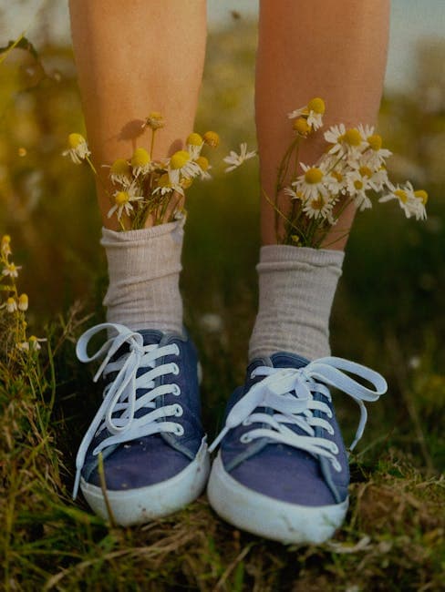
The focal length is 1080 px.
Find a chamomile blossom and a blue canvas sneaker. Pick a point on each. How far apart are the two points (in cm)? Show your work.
Chamomile blossom: at (408, 199), depth: about 85.2 cm
Blue canvas sneaker: at (144, 425), depth: about 83.2 cm
Gap in the image plane: about 27.3 cm
Depth gap = 85.2 - 83.2 = 2.0 cm
Straight-line distance = sqrt(gap in the image plane^2 + depth gap^2) = sqrt(27.3^2 + 2.0^2) = 27.4 cm
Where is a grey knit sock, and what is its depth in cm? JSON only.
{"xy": [294, 301], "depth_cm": 89.2}
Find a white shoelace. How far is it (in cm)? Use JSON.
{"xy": [302, 403], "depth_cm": 82.5}
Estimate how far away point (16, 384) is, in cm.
81.6
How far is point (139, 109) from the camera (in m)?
0.879
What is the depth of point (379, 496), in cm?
78.9
